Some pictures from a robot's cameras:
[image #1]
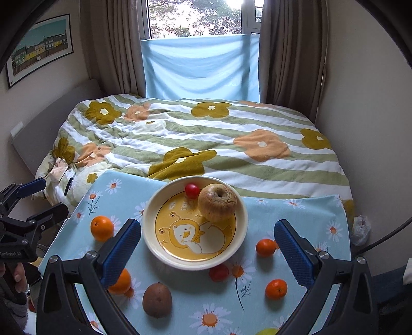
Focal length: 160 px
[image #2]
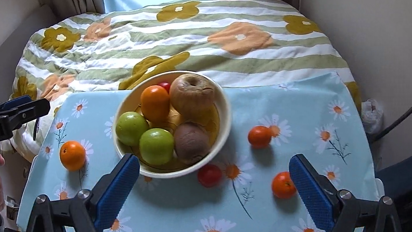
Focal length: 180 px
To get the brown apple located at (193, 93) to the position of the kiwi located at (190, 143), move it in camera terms 0.1 cm to the left, 6.7 cm down and 2.0 cm back.
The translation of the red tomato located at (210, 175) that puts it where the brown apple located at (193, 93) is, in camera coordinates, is 2.4 cm to the left, 10.9 cm up and 2.8 cm forward.
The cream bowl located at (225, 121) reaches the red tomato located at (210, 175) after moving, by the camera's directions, 2.3 cm to the left, 6.9 cm down and 4.1 cm back.
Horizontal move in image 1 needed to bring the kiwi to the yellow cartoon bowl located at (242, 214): right.
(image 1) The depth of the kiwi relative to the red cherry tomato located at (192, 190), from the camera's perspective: closer.
